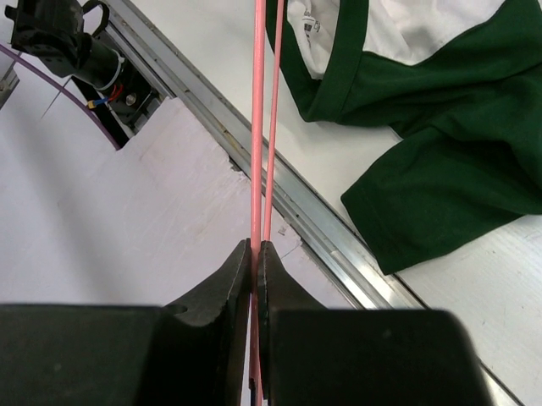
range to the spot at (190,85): 45 cm
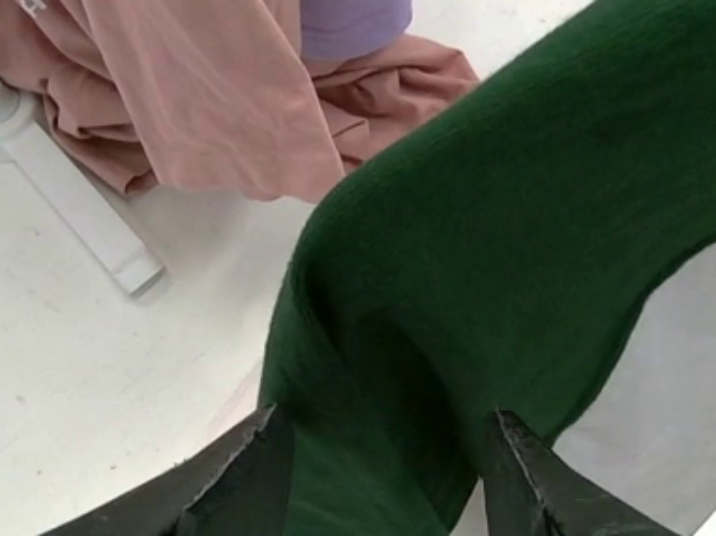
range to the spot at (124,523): 9 cm
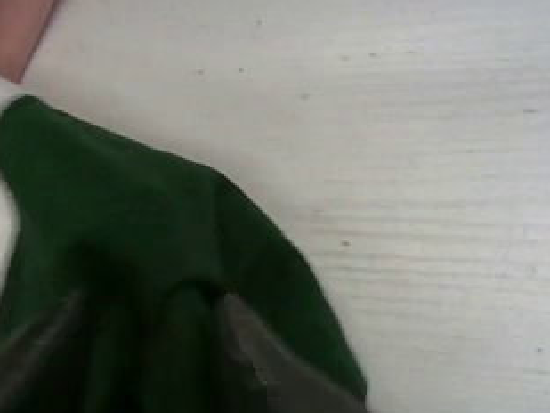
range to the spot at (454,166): 21 cm
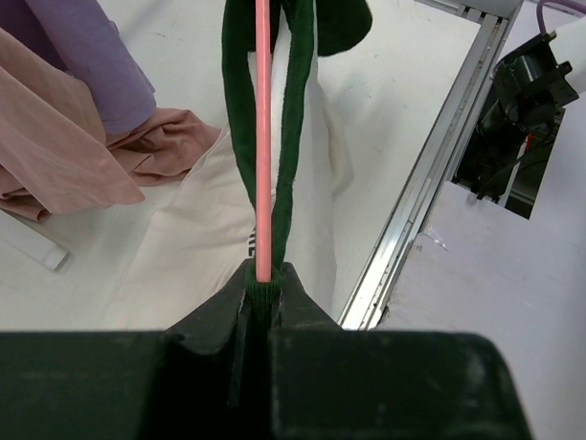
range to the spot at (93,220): 50 cm
